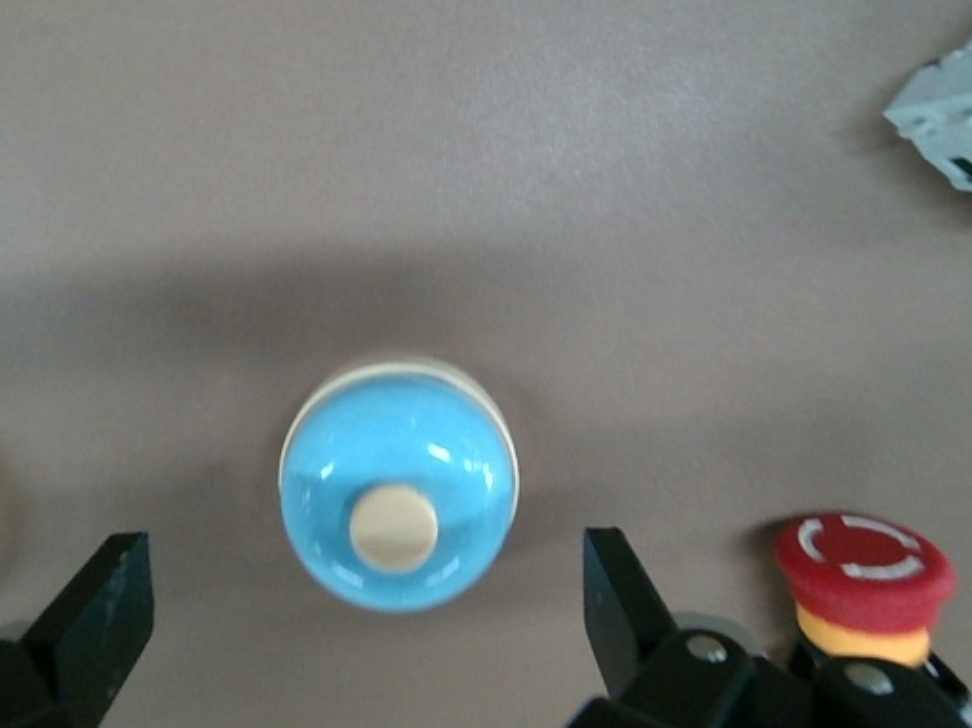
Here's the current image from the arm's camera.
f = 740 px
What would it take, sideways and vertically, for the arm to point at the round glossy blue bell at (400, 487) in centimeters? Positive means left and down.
(-0.7, -1.1)
